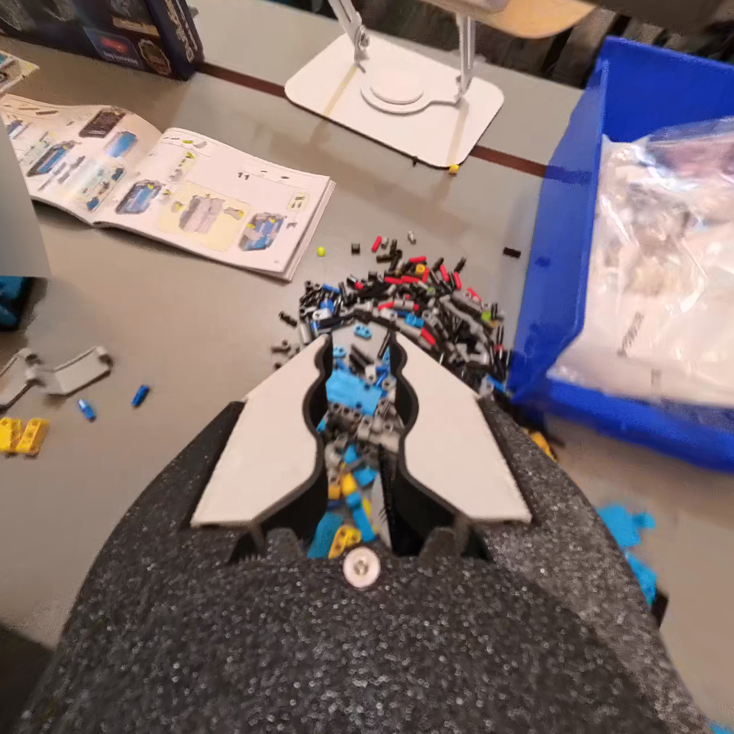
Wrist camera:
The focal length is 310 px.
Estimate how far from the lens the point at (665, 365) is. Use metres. About 0.184 metres.
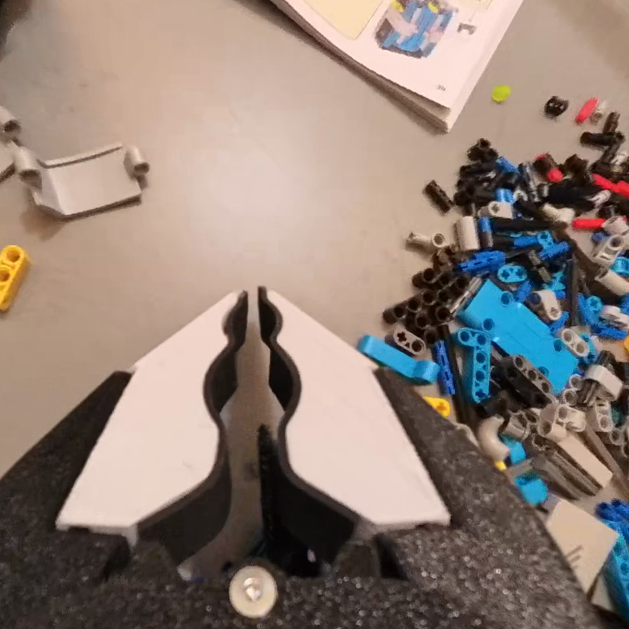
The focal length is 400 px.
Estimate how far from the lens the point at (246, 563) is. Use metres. About 0.140 metres.
